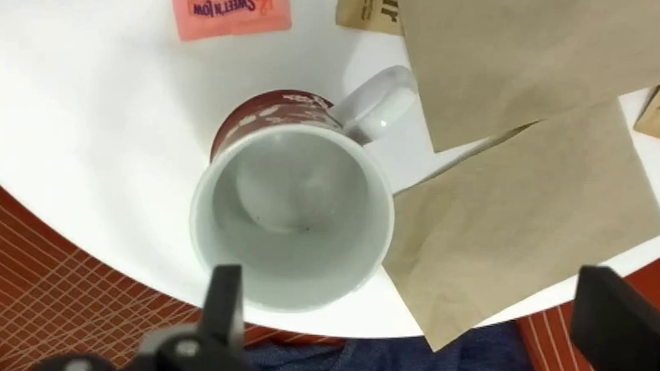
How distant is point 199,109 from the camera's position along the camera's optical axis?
0.35 m

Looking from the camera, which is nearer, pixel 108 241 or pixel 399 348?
pixel 108 241

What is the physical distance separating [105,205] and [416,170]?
0.624ft

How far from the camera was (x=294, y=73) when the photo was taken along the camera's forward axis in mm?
352

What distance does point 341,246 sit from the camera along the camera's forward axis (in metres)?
0.35

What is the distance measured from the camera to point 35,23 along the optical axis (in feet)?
1.07

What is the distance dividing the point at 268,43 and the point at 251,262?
123mm

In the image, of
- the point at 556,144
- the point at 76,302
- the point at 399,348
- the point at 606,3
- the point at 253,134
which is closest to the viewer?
the point at 253,134

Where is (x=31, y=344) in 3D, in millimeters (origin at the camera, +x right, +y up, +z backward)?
(-347, -185, -685)

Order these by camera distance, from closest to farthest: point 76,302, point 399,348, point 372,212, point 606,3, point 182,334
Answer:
1. point 182,334
2. point 372,212
3. point 606,3
4. point 76,302
5. point 399,348

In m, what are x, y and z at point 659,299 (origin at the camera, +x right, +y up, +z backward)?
(0.396, -0.139, -0.763)

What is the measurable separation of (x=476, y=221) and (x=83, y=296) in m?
0.47

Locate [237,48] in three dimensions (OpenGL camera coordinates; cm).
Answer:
(-5.2, 7.6, -34.4)

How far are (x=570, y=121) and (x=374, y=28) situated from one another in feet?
0.44

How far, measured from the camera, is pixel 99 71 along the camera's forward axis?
339 mm

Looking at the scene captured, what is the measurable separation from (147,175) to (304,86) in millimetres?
107

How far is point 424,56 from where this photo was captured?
35.6 centimetres

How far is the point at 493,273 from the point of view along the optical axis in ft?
1.35

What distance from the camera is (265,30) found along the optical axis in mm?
341

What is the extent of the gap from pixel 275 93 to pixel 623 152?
21.8cm

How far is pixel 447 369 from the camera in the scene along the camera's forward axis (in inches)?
28.41

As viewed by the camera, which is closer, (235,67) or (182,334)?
(182,334)

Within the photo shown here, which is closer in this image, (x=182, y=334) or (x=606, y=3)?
(x=182, y=334)
